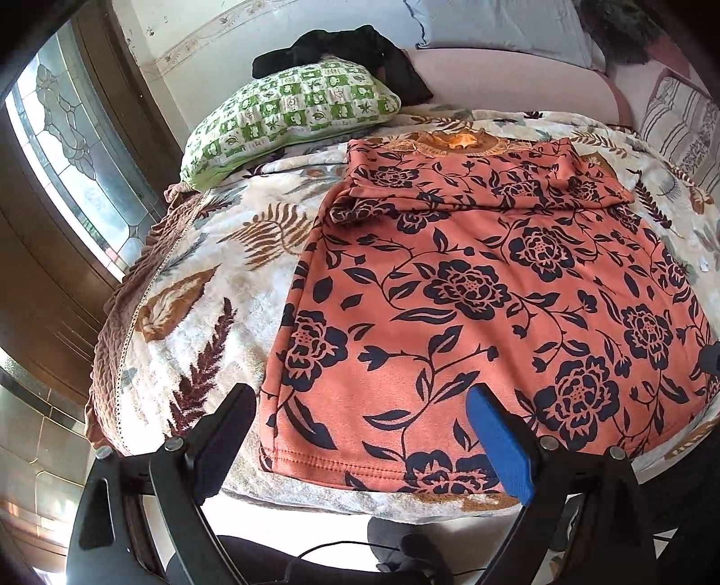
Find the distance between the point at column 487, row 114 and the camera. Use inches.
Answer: About 19.5 inches.
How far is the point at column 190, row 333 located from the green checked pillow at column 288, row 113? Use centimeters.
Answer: ~45.5 centimeters
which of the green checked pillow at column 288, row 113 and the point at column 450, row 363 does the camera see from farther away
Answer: That would be the green checked pillow at column 288, row 113.
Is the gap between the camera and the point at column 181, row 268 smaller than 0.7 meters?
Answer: Yes.
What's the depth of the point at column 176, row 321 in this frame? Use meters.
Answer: Maybe 0.291 meters.
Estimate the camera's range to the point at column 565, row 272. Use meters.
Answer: 0.208 meters, roughly.
